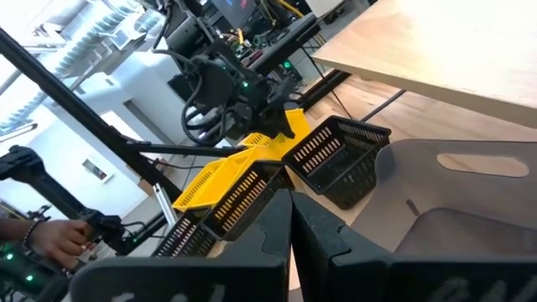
* **claw tip to the black basket at pixel x=331, y=158 distance:** 14 inches.
